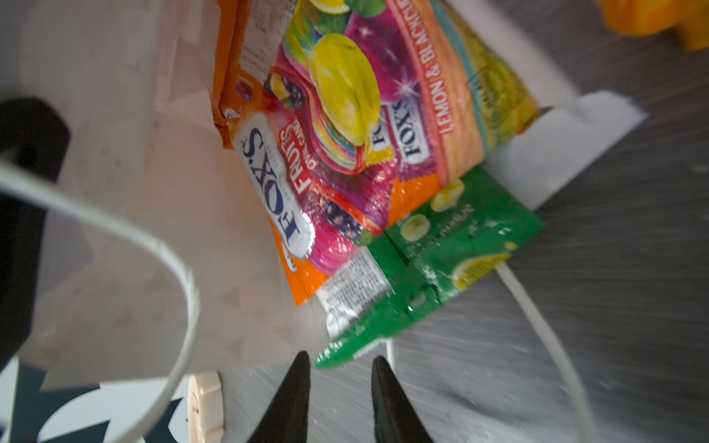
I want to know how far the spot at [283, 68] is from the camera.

13 centimetres.

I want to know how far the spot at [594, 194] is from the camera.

10 centimetres.

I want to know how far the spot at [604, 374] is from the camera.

10 centimetres.

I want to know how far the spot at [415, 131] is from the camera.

11 centimetres.

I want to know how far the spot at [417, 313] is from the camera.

13 centimetres.

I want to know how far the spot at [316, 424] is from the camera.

22 centimetres.

